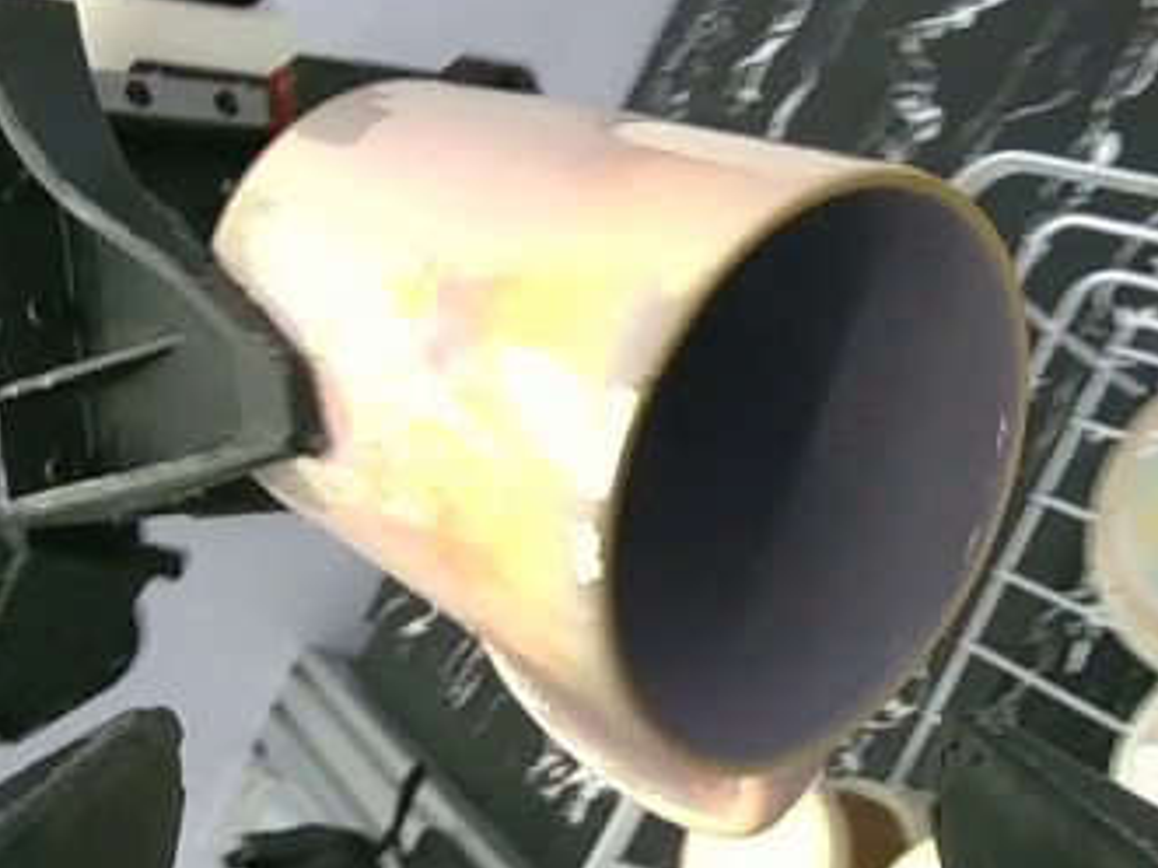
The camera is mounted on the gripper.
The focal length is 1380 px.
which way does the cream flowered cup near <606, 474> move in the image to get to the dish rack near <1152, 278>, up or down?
up

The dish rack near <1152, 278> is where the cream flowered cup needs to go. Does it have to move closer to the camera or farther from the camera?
farther

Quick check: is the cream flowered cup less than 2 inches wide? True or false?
false

